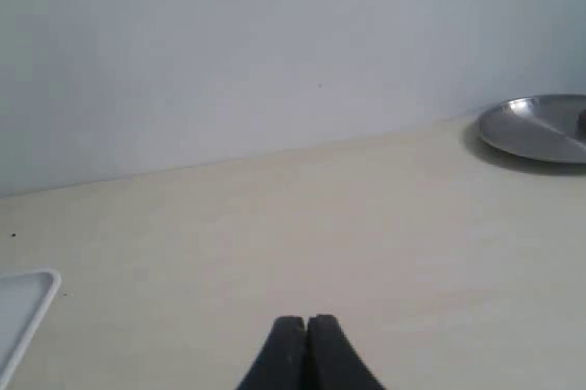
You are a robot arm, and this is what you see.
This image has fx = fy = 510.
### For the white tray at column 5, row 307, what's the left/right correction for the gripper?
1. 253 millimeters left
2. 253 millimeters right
1

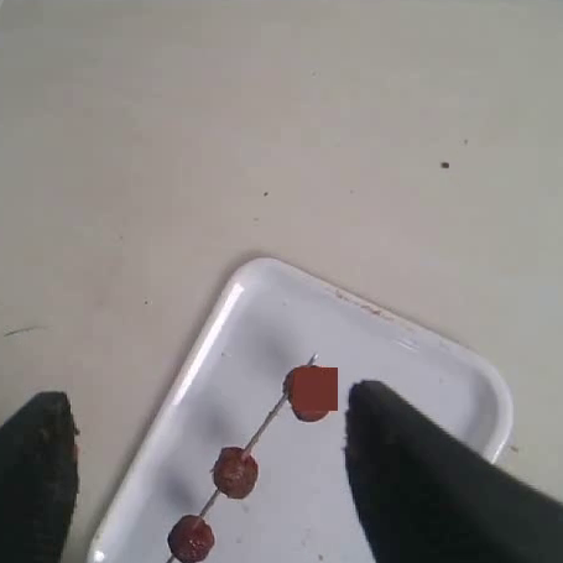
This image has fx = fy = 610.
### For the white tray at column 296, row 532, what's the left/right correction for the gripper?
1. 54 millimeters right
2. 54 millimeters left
1

